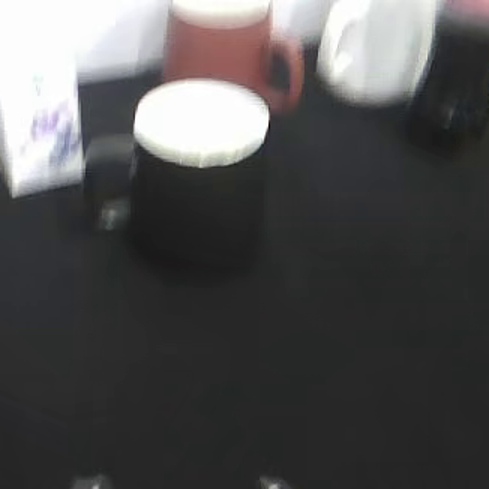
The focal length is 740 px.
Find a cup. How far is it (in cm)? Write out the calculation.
Pixel: (218, 38)
Opposite edges: (167, 44), (302, 59)
Size in pixels = √((302 - 167)² + (59 - 44)²) = 136 px
Physical size ≈ 10.7 cm
Distance from the camera = focal length · physical size / size in pixels = 740 · 10.7 / 136 = 58.2 cm
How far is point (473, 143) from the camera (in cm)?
58.3
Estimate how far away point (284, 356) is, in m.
0.415
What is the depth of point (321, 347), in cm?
42.1
